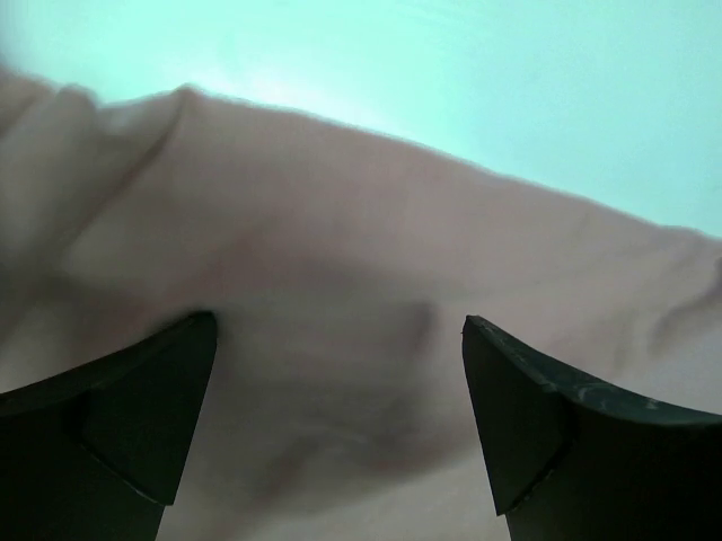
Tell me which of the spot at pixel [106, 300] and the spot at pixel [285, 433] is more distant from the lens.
spot at pixel [285, 433]

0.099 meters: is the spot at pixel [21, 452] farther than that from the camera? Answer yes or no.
No

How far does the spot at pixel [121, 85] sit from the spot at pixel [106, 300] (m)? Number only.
0.068

